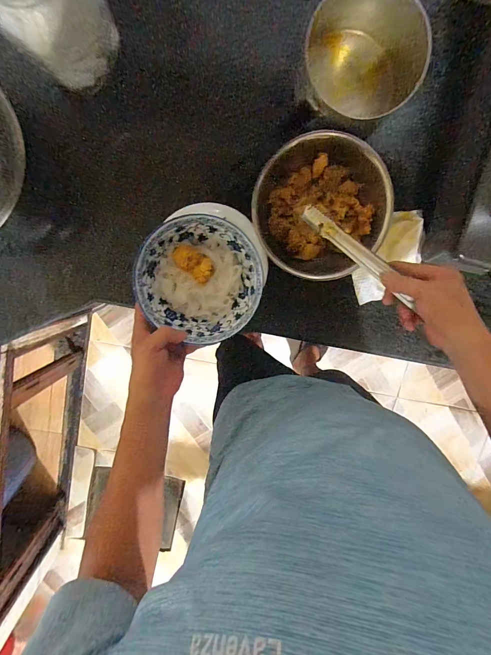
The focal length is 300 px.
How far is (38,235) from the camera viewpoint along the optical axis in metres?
0.65

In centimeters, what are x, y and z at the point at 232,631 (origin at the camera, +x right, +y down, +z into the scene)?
(-0.7, 15.7, 15.7)

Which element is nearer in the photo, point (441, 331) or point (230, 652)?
point (230, 652)

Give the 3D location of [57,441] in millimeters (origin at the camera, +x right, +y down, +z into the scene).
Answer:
(-825, 498, 1334)

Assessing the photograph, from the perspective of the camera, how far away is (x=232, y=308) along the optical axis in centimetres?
46.5

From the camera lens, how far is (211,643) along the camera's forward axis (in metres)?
0.16

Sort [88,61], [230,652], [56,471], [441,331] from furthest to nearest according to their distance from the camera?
[56,471], [88,61], [441,331], [230,652]

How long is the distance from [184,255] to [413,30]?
1.780 ft

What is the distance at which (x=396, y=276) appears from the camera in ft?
1.26

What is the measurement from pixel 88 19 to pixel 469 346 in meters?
0.67

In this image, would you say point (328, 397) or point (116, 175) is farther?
point (116, 175)

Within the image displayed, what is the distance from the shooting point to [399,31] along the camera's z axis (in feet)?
1.67

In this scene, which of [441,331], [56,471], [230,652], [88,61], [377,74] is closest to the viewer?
[230,652]

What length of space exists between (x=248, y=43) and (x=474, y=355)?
0.66 metres

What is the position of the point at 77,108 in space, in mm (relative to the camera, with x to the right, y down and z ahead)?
(-306, -398, 555)

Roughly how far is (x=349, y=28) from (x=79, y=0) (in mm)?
406

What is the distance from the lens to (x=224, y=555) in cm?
19.5

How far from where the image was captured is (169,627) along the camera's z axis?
0.17 m

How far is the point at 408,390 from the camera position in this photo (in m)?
1.32

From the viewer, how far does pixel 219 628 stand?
0.524 feet

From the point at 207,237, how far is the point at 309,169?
0.759ft

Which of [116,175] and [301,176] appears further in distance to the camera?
[116,175]

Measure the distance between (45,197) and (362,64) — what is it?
65.3 cm
